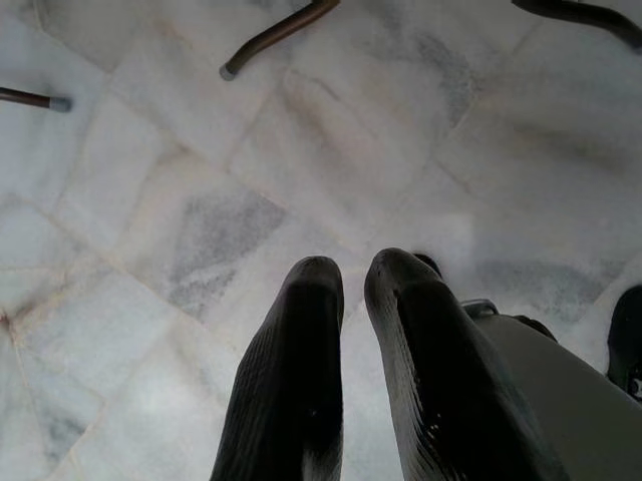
I want the depth gap: how far behind point (266, 231) is point (21, 342) in millimeters? Tell me briefly.
Around 106 mm deeper.
What's the straight distance from point (21, 342) over to point (266, 231) in millimeters? Answer in a sentence.
My estimate is 558 mm.
Find the distance between point (267, 151) and the camera. [millimeters] Tell me briefly.
Close to 697 mm.
the depth at point (19, 231) in millimeters? Tell me briefly.
Somewhere near 804 mm.
How far away does point (89, 170) sit from the point where this was shot in millimeters? Tell me briefly.
769 mm.
How much deeper does point (20, 160) sit in the image than point (291, 257) in millimeters? Tell me briefly.
Around 113 mm deeper.
